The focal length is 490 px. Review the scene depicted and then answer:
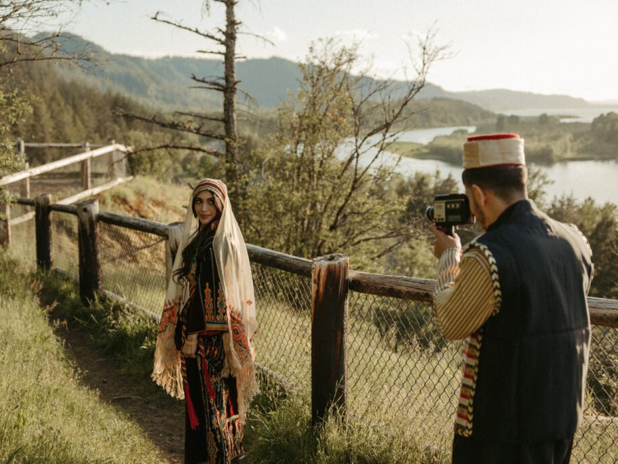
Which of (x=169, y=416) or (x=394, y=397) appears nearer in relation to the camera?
(x=394, y=397)

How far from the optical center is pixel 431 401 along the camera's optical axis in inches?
143

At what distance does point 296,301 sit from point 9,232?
793 centimetres

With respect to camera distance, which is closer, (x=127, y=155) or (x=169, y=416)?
(x=169, y=416)

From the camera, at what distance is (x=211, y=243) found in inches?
126

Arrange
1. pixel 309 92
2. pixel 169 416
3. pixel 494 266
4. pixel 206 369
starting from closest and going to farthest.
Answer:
pixel 494 266 → pixel 206 369 → pixel 169 416 → pixel 309 92

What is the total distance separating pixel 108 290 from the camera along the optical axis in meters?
6.75

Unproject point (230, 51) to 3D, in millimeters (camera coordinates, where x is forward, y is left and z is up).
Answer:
(11469, 1829, 4194)

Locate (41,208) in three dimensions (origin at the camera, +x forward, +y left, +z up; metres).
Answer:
(7.96, 4.30, 0.37)

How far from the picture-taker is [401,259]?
118ft

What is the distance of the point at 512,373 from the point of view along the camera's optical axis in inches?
65.5

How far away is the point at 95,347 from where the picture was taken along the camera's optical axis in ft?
19.2

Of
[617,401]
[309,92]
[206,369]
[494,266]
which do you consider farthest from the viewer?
[309,92]

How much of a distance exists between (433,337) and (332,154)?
7.31 metres

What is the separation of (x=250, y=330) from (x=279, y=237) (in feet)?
25.0

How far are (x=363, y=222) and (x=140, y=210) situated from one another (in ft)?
29.9

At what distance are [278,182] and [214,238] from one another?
751 cm

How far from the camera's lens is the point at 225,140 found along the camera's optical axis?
11.4 m

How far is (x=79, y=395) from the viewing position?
4.16 m

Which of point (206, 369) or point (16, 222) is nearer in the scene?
point (206, 369)

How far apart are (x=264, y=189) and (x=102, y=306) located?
4.99 meters

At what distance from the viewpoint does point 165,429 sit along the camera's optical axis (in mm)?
4316

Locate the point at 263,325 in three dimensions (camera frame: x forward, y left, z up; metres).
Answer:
(5.26, 0.48, -1.00)
